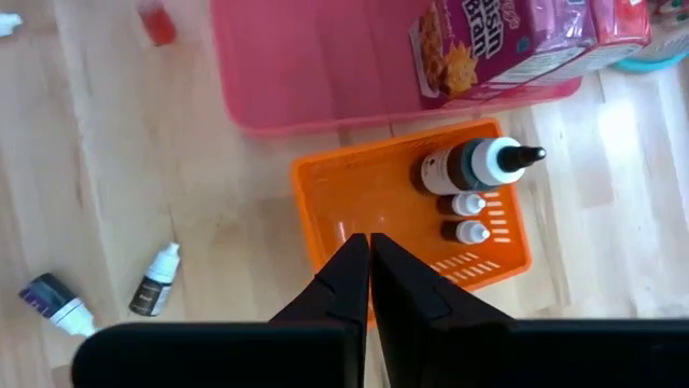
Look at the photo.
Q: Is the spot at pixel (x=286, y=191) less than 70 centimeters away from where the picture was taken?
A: Yes.
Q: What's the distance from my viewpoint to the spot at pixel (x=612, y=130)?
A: About 34.7 centimeters.
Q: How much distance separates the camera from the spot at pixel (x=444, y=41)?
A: About 25.0 centimeters.
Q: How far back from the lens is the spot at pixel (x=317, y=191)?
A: About 27.0 centimeters.
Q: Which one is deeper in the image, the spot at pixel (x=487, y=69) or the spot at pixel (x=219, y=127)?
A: The spot at pixel (x=219, y=127).
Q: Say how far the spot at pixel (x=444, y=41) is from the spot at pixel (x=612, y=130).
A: About 22.3 centimeters.
